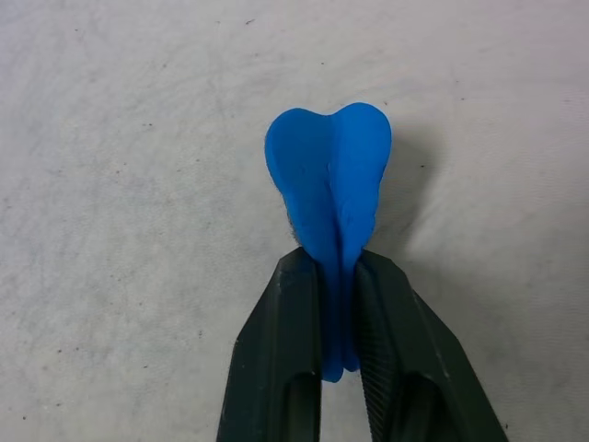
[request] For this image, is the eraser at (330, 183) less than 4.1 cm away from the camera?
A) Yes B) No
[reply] B) No
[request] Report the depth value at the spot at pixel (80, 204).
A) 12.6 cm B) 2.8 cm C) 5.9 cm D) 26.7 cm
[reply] A) 12.6 cm
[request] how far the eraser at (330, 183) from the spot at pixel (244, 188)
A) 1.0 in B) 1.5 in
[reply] B) 1.5 in
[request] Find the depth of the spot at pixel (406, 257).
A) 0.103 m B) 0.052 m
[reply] A) 0.103 m
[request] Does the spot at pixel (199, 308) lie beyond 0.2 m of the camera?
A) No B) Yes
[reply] A) No
